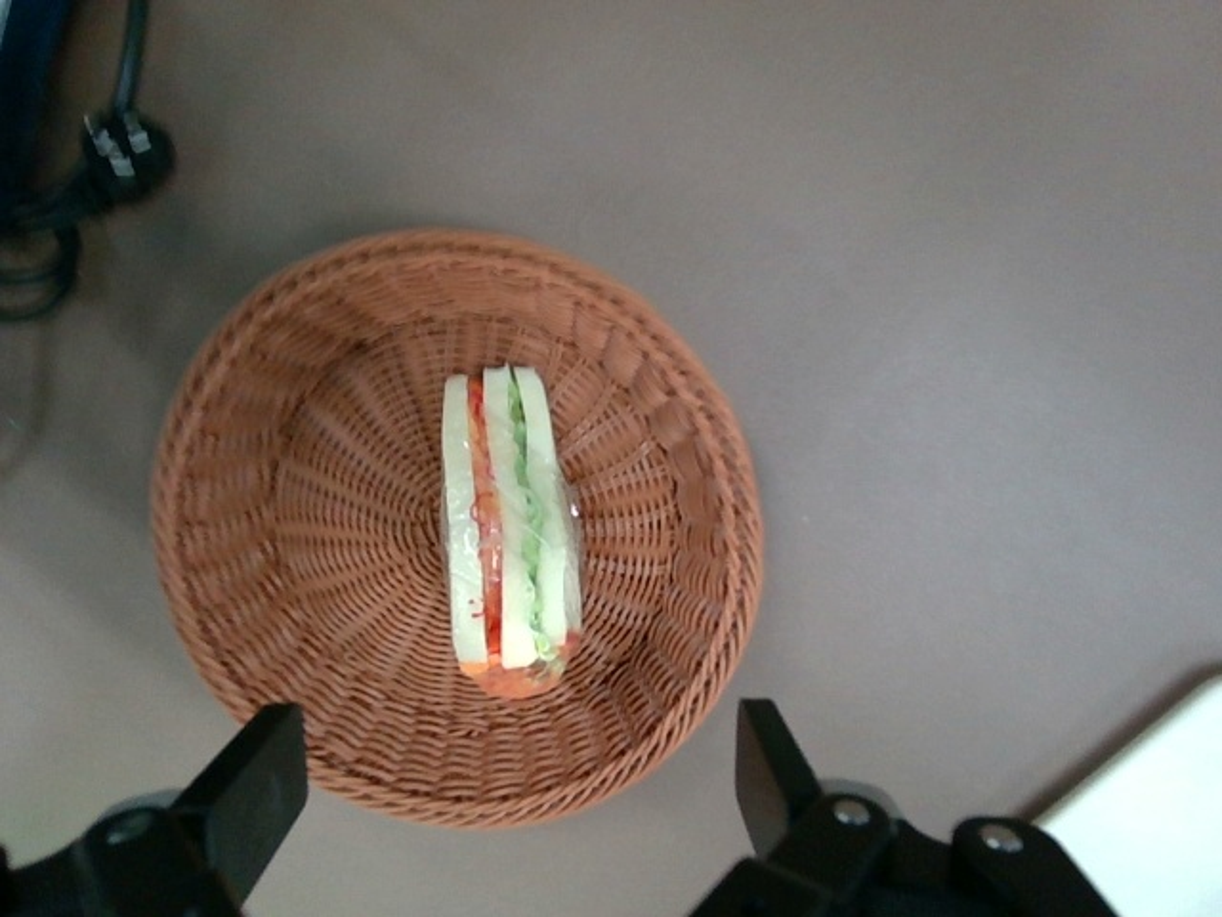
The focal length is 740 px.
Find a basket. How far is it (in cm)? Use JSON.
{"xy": [287, 516], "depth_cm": 39.6}
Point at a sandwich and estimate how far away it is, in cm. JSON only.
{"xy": [508, 520], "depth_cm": 30.5}
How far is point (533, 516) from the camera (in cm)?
30.8
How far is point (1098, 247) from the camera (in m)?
0.362
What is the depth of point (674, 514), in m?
0.385
